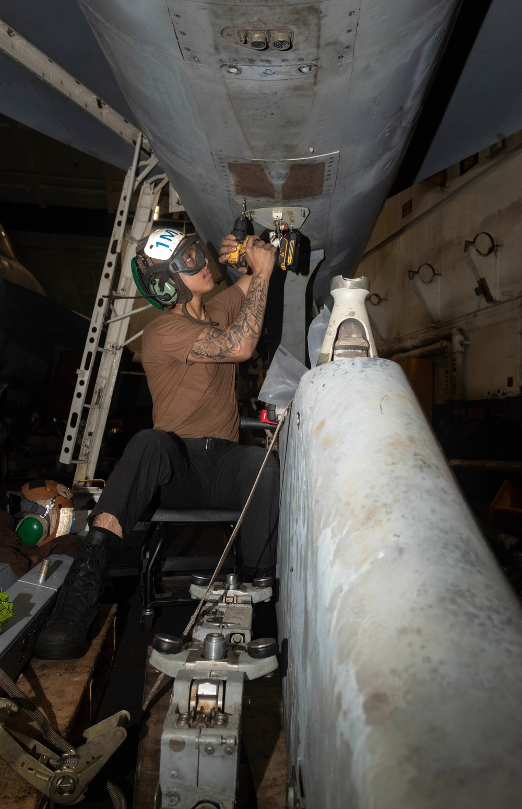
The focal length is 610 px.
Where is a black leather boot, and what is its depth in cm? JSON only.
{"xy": [77, 599], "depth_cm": 178.1}
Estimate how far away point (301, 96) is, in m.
1.751
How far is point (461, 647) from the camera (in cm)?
82.6
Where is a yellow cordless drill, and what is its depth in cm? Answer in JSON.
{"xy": [239, 239], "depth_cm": 232.1}
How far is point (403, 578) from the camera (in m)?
0.897
